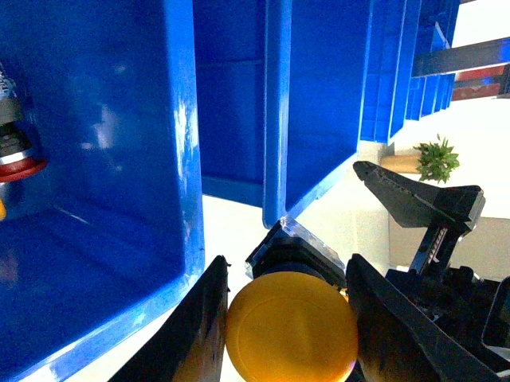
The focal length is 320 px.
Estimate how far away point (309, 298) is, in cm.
8.4
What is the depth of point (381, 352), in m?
0.08
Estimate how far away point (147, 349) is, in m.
0.06
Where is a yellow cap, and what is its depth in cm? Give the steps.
Location: (292, 330)
Opposite edges: (226, 327), (356, 327)
Apparent size = 356 - 226 = 130 px
Actual size ≈ 3.5 cm
Depth = focal length · actual size / apparent size = 320 · 3.5 / 130 = 8.6 cm
